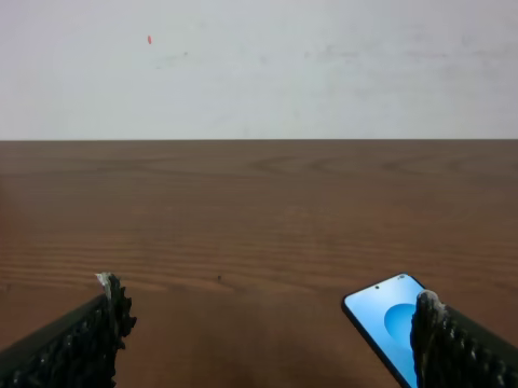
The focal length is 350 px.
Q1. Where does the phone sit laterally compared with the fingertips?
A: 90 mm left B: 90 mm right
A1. B

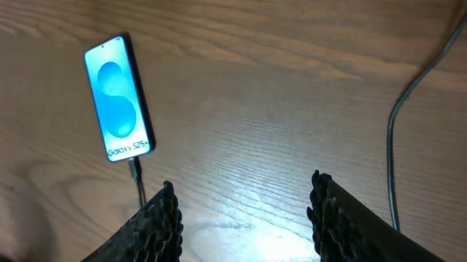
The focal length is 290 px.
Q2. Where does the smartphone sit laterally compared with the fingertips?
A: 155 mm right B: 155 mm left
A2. B

